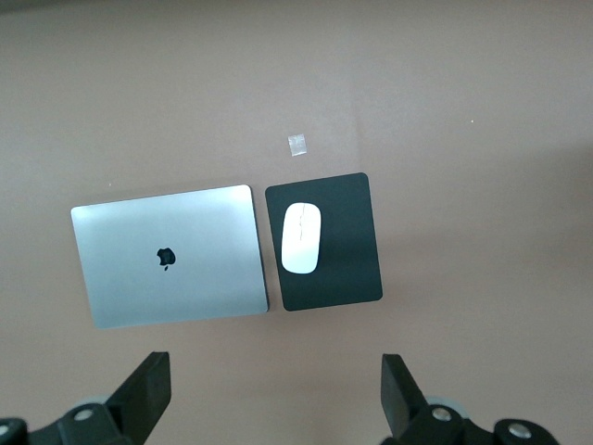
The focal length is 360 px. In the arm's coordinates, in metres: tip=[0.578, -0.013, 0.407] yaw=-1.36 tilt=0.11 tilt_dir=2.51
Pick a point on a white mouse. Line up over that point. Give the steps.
White mouse: at (301, 231)
Spot straight below the gripper: (313, 225)
Offset right in the image ≈ -0.018 m
Offset up in the image ≈ -0.007 m
Image right, in the arm's axes = (cos(yaw), sin(yaw)) = (cos(-1.36), sin(-1.36)) = (0.209, -0.978)
Image up, in the arm's axes = (-sin(yaw), cos(yaw)) = (0.978, 0.209)
Move = offset right × image right + offset up × image up = -0.018 × (0.209, -0.978) + (-0.007) × (0.978, 0.209) = (-0.011, 0.016) m
Goal = tip + move = (0.578, -0.013) + (-0.011, 0.016) = (0.567, 0.003) m
Length of the move = √((-0.011)² + 0.016²) = 0.019 m
Lined up to begin with (within 0.02 m)? 0.019 < 0.02, so yes
